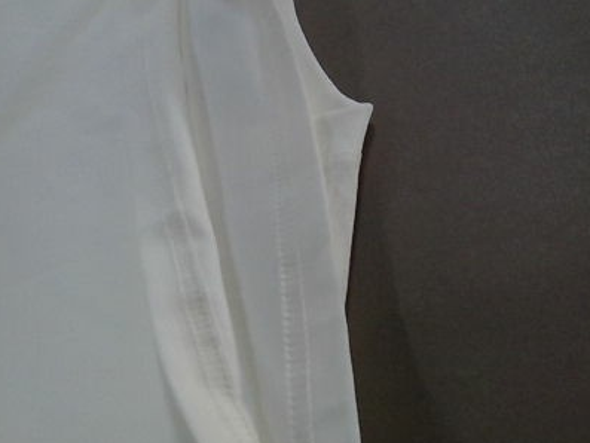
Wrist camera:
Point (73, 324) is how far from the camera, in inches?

10.0 in

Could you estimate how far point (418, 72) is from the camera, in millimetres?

268 mm

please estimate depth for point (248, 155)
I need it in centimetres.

26.3 cm

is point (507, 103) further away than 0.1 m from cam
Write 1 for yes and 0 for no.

1

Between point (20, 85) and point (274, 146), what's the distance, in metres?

0.167 m

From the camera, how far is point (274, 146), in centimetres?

26.2 cm

